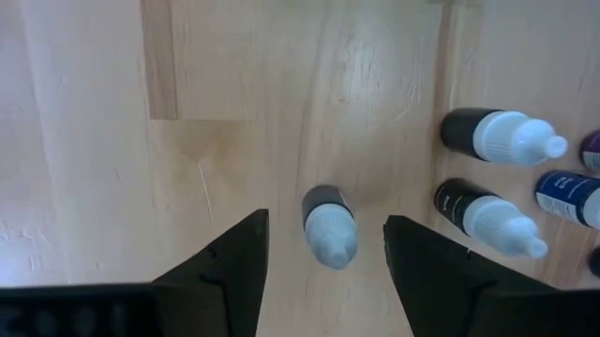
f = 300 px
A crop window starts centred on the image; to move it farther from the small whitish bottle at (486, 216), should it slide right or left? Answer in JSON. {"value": "left"}
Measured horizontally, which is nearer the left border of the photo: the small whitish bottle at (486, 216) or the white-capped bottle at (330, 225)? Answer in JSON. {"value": "the white-capped bottle"}
